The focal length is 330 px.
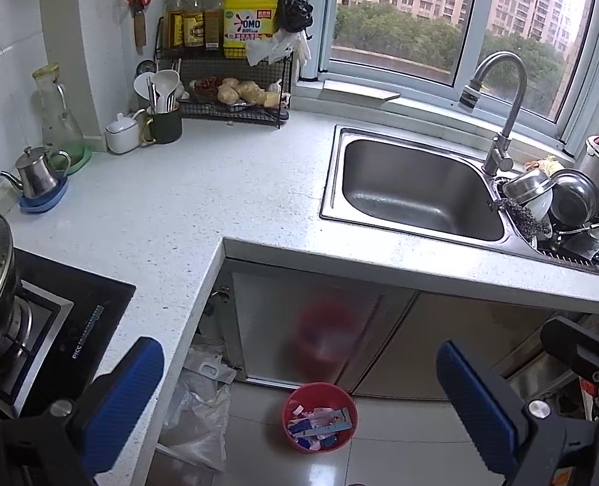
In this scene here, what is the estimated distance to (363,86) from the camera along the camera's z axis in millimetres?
877

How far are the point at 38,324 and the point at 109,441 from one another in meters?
0.43

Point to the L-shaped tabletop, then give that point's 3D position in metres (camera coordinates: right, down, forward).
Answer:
(198, 196), at (-0.188, -0.086, 0.578)

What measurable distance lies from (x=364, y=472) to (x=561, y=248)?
2.976 feet

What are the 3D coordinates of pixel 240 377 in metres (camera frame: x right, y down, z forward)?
(-0.192, 0.441, 0.984)

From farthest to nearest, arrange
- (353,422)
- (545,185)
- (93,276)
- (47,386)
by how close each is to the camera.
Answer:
(353,422) → (545,185) → (93,276) → (47,386)

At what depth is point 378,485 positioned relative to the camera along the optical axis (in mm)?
813

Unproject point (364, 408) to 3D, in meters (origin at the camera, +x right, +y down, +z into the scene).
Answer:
(0.231, 0.580, 1.011)

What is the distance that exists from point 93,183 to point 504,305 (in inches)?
35.04

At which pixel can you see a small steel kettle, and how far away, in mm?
[37,172], 484 mm

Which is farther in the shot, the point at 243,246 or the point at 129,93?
the point at 129,93

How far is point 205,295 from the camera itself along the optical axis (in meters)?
0.46

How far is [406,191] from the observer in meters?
0.90

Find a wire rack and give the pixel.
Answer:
(235,85)

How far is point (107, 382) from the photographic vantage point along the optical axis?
76mm

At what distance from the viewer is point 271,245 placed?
0.51 m

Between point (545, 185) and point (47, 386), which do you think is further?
point (545, 185)

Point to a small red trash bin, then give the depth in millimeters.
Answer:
(320,417), 880 millimeters

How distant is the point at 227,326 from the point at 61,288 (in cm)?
42.2

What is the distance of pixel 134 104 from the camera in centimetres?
74.6

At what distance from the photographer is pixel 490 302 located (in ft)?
1.76
